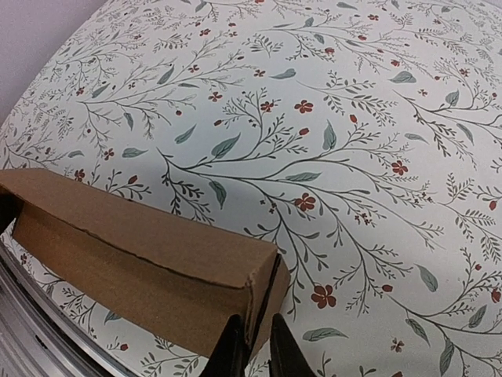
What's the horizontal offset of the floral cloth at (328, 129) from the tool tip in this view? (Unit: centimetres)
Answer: For the floral cloth at (328, 129): 6.8 centimetres to the right.
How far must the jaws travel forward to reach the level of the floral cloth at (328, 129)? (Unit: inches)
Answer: About 6.6 inches along the axis.
